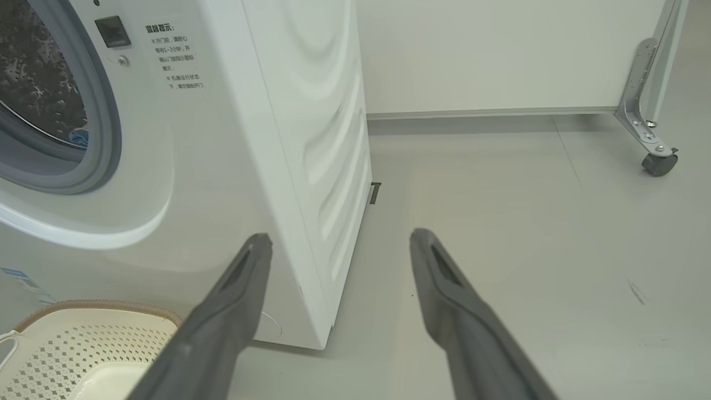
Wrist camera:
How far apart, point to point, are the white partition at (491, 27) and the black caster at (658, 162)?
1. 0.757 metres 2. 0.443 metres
2
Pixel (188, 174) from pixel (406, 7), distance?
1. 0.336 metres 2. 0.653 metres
2
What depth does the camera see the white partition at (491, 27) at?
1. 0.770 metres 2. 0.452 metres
1
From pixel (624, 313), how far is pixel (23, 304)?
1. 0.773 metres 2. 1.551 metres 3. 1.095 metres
3
